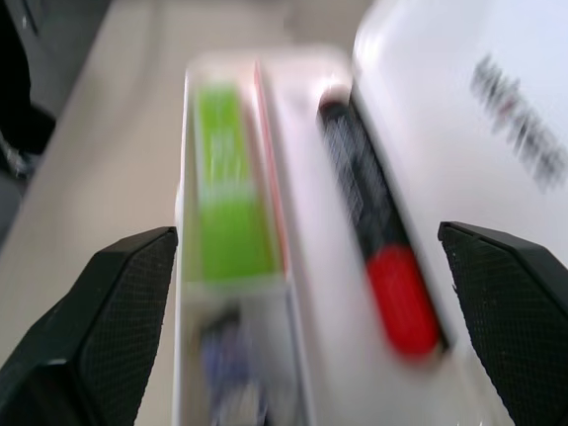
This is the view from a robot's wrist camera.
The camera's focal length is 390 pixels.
<question>Who is nearer to the camera, pixel (190, 106) or pixel (425, 298)?</question>
<answer>pixel (425, 298)</answer>
<question>Determine whether pixel (311, 73) is positioned at a distance of less than 150 millimetres from the camera.</question>
<answer>no</answer>
<question>Range to pixel (121, 376)?</question>
<answer>65 millimetres</answer>
<question>Report the depth value at pixel (203, 77).</question>
<answer>219 millimetres</answer>
